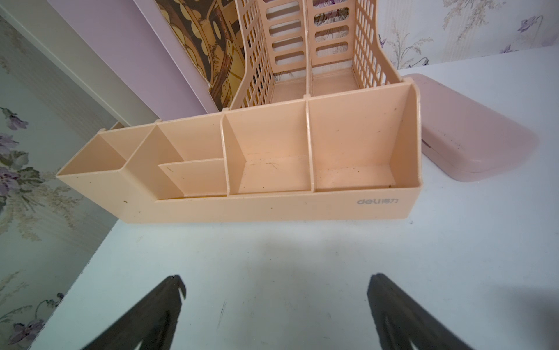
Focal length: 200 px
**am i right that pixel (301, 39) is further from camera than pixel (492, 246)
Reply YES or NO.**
YES

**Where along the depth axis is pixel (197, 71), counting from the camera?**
18.5 centimeters

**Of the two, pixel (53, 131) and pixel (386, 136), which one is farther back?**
pixel (53, 131)

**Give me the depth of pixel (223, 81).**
22.4 centimeters

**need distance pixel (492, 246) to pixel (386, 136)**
11.2 centimeters

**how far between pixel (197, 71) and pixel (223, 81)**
4.2 centimeters

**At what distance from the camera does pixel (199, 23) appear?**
19.8 centimeters

